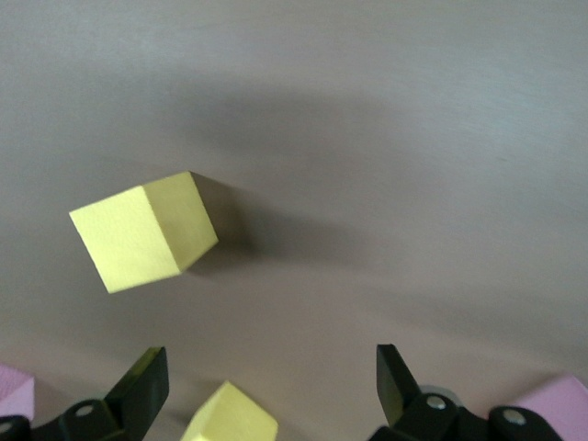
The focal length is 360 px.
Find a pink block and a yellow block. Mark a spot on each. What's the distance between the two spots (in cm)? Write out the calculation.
Pink block: pixel (16, 385), depth ≈ 37.2 cm
Yellow block: pixel (148, 231), depth ≈ 21.3 cm
Gap across the image ≈ 26.4 cm
Depth gap = 37.2 - 21.3 = 15.9 cm
Straight-line distance = sqrt(gap across the image^2 + depth gap^2) = sqrt(26.4^2 + 15.9^2) = 30.8 cm
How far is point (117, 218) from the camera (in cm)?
21.5
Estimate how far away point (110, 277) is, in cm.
22.4
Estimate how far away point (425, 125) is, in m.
0.23
